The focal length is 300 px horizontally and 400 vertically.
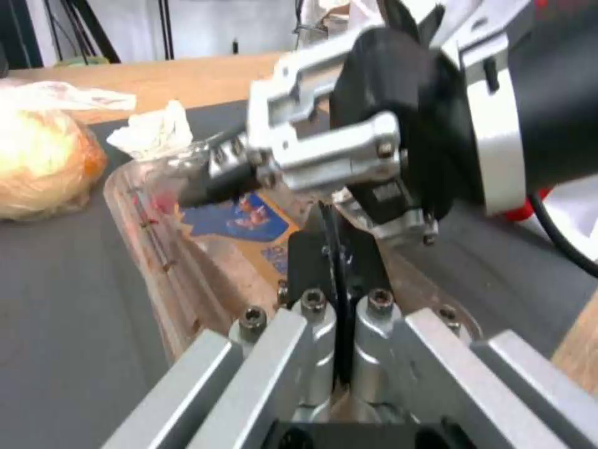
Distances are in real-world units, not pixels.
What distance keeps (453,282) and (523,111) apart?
12.4cm

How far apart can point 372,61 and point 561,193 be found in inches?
8.08

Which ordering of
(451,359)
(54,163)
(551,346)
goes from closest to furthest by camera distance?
(451,359)
(551,346)
(54,163)

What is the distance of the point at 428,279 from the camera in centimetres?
19.6

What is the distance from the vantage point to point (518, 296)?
0.624 feet

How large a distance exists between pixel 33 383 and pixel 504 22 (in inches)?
8.28

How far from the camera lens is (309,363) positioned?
0.085 m

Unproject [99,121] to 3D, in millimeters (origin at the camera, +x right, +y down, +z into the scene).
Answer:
(-235, -93, 357)

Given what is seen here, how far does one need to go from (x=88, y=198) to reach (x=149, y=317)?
0.394ft

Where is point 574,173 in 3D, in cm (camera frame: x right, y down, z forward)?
(8.8, -1.3, 9.5)

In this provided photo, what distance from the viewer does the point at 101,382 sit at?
0.137 m

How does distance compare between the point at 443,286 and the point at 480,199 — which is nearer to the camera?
the point at 480,199

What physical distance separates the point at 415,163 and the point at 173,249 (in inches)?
6.17

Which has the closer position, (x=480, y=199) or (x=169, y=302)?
(x=480, y=199)

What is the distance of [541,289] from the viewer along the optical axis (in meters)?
0.196

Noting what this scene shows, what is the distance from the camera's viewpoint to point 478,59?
9.1 cm

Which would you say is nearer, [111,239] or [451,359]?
[451,359]

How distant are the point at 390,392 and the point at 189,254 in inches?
5.77

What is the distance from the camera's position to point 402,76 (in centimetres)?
9.0

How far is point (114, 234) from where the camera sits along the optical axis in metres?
0.209

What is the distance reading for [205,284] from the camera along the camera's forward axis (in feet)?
0.586

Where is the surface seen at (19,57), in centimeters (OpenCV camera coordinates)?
(-55.1, -25.0, 59.5)

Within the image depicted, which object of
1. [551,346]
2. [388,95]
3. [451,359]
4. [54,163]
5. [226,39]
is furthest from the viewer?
[226,39]
